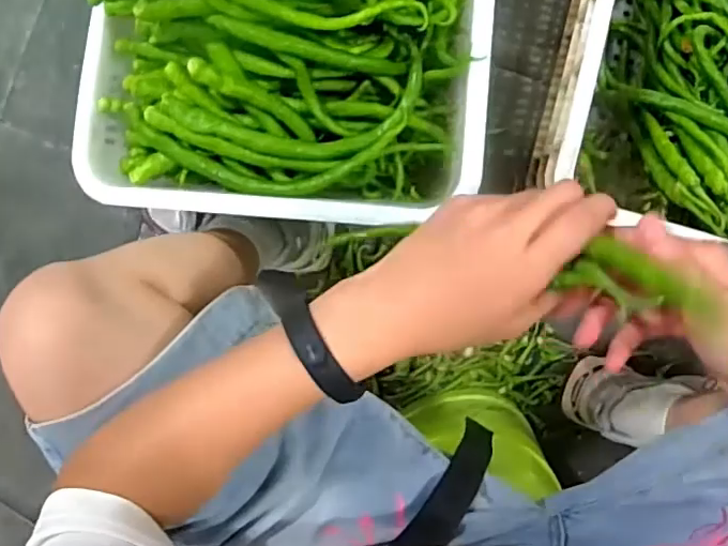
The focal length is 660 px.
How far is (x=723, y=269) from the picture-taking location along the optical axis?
28.3 cm

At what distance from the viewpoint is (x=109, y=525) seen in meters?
0.309

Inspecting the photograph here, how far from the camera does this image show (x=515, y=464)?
65.0cm

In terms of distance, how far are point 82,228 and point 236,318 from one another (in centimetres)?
53.7

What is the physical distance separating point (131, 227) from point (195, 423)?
597 mm

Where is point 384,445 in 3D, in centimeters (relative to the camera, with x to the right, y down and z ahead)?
(1.4, 13.6, 50.6)

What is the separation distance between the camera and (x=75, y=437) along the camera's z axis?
394 millimetres

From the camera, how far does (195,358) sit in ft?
1.326

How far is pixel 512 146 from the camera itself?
0.798 m

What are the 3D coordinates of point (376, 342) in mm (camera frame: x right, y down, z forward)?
(6, 35, 333)

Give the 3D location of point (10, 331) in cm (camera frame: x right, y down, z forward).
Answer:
(-23.4, 4.3, 38.8)

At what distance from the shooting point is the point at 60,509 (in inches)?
12.35

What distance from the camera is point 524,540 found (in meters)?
0.463

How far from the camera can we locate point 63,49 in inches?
34.39
